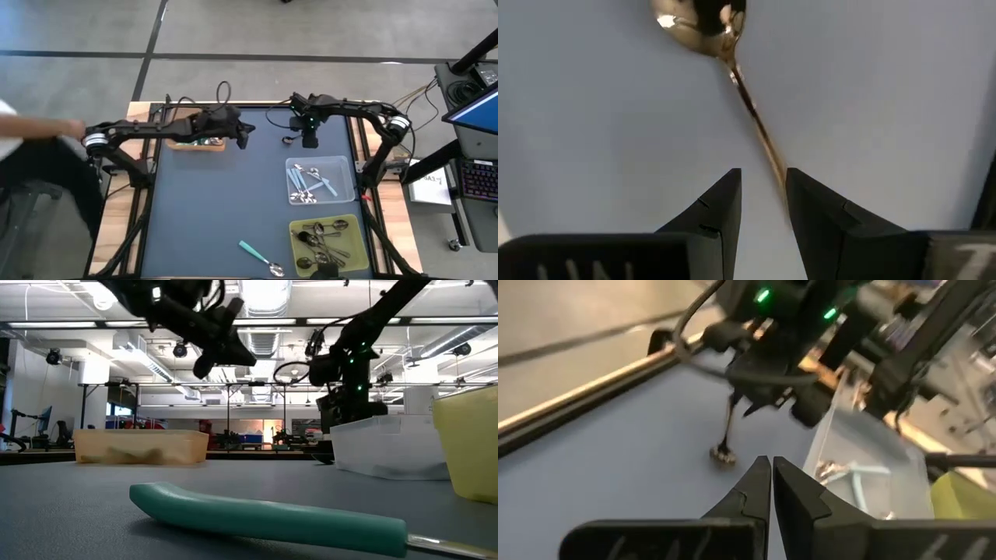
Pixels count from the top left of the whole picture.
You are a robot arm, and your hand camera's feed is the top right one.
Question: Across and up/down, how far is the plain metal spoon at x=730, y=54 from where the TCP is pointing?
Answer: 18 mm left, 52 mm up

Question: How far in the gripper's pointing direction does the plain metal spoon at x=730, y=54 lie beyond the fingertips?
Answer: 32 mm

